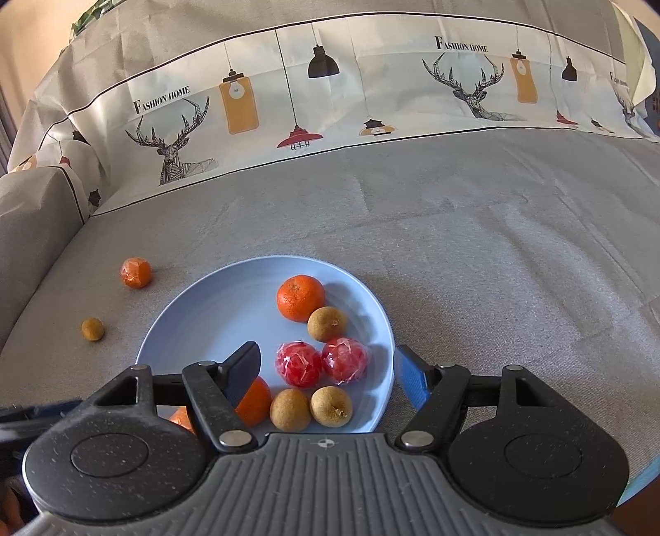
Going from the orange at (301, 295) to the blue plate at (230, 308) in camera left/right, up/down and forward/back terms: 0.065 m left, 0.014 m down and 0.029 m forward.
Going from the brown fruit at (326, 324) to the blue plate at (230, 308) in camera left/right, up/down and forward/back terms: 0.083 m left, 0.006 m up and 0.043 m forward.
